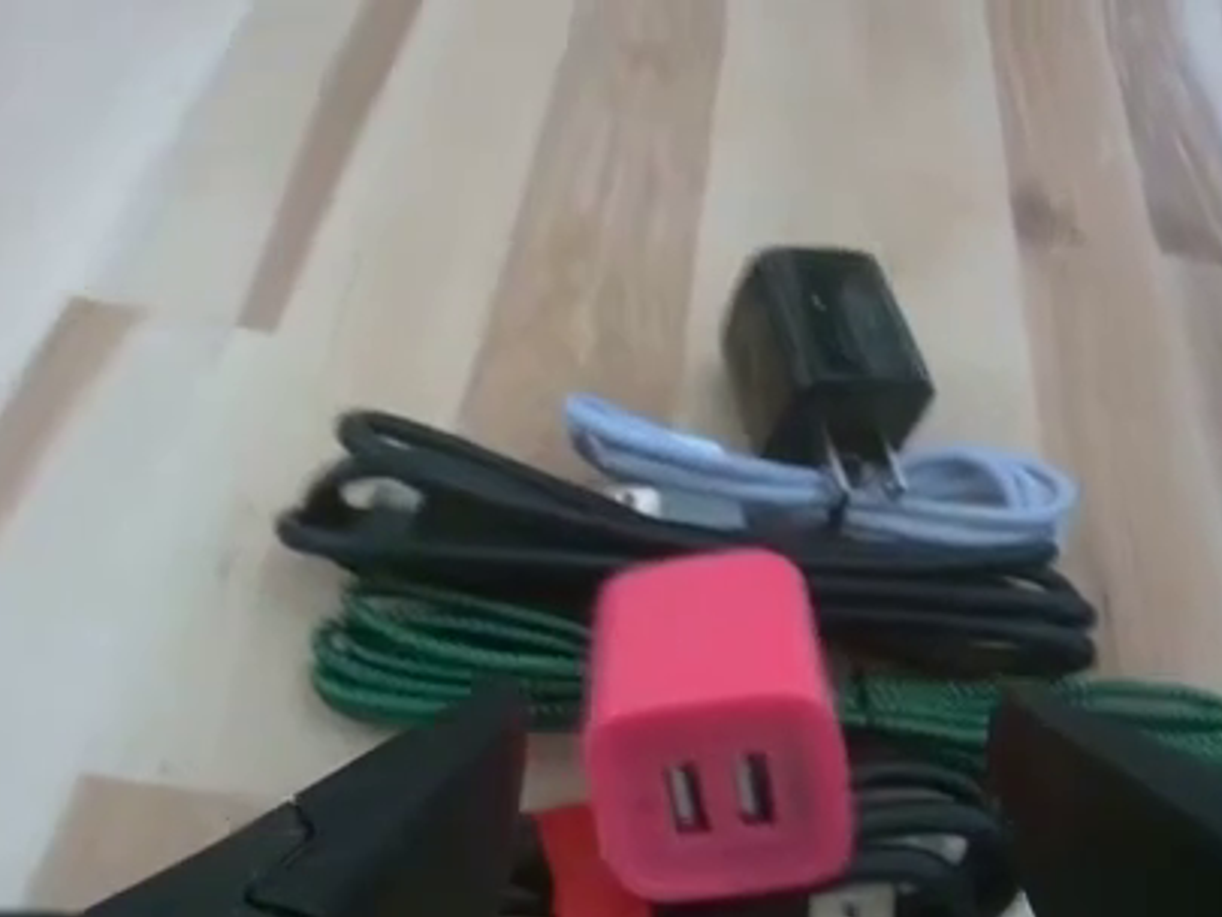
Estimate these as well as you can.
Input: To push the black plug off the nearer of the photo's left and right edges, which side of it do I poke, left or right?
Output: left
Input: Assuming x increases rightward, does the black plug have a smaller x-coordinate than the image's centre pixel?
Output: no
